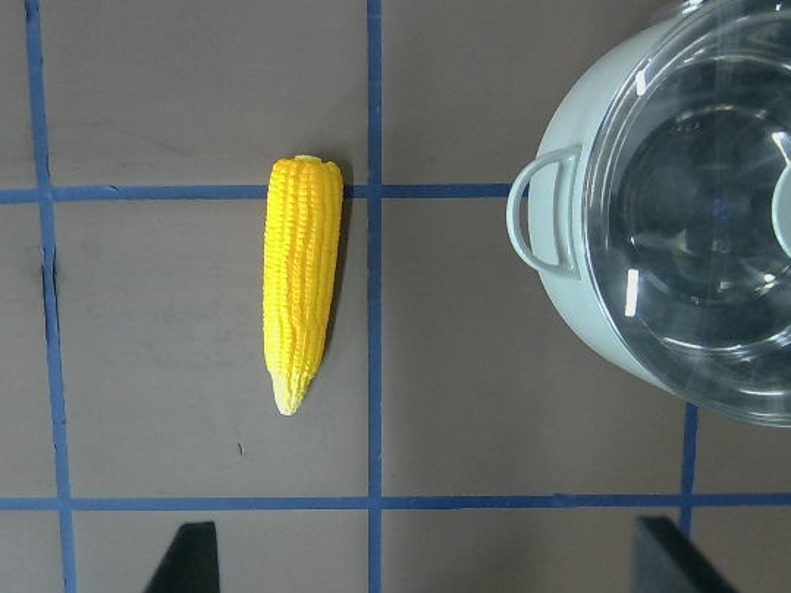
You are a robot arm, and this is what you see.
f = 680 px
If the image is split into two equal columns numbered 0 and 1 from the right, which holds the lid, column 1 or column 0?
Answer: column 0
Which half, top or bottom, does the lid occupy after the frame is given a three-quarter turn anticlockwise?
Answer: bottom
